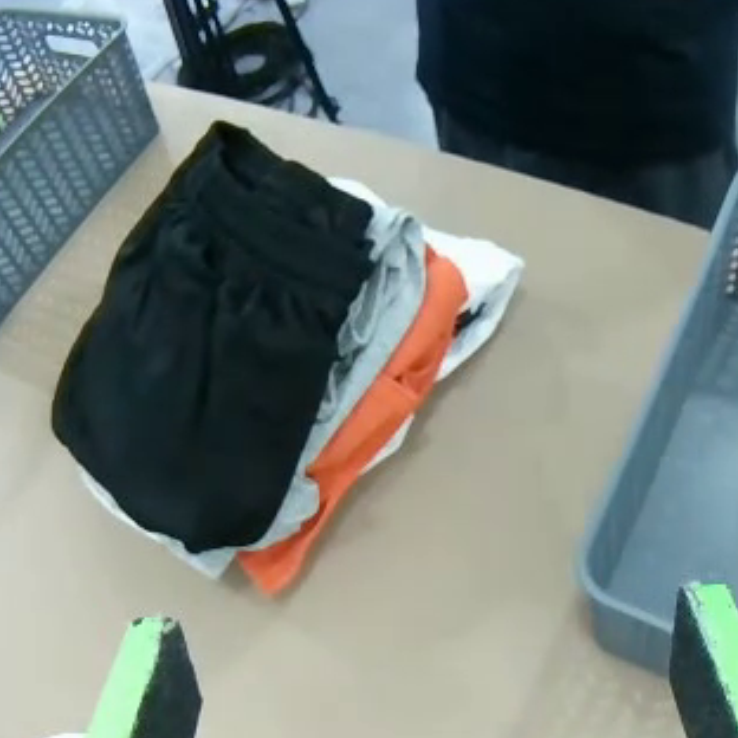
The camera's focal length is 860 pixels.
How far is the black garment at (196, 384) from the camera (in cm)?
49.3
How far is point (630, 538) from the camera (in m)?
0.53
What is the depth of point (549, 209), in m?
0.67
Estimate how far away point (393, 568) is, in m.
0.54
